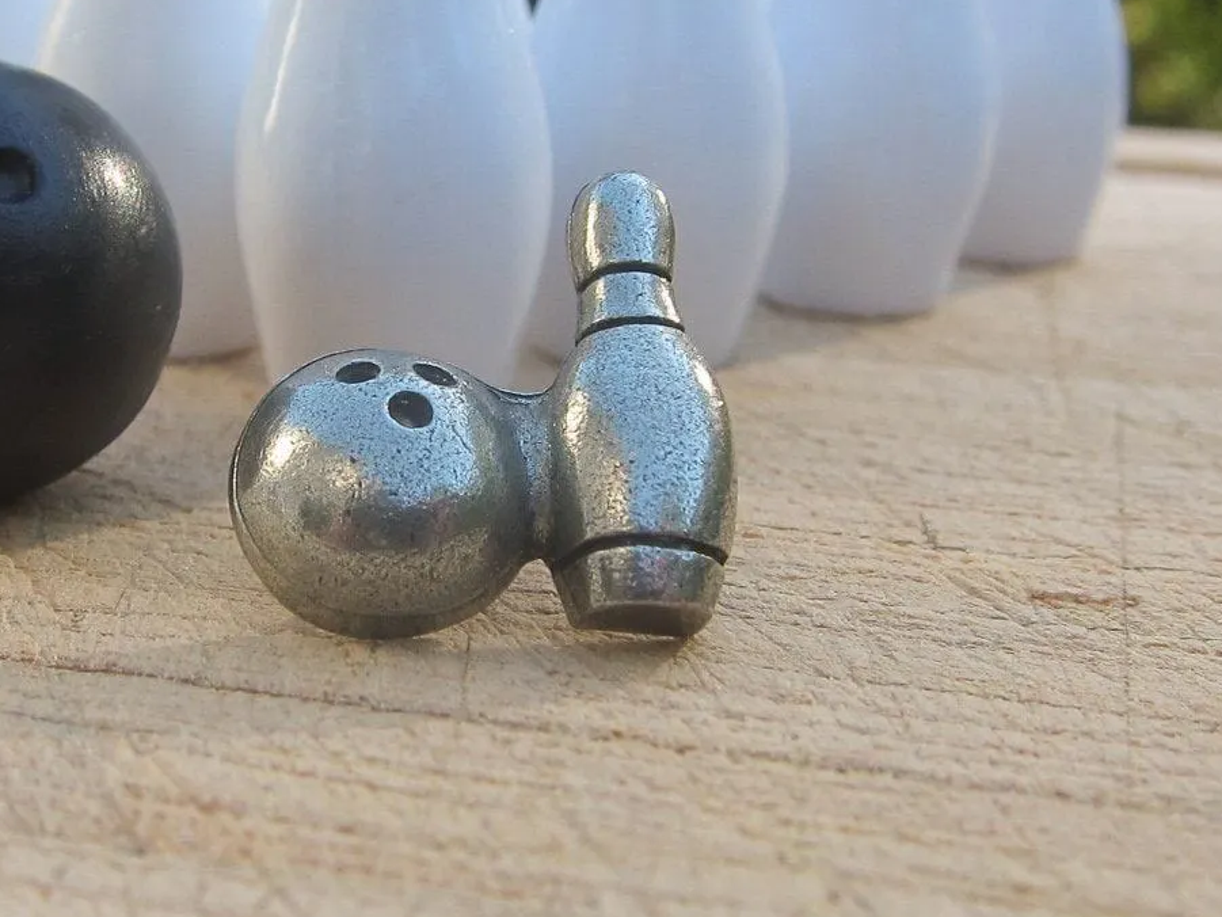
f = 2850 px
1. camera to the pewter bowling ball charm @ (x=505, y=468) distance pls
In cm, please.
11.0 centimetres
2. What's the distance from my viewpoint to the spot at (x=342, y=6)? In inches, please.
5.1 inches
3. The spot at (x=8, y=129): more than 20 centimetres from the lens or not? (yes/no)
no
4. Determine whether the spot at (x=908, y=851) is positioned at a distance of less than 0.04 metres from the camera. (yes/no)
no
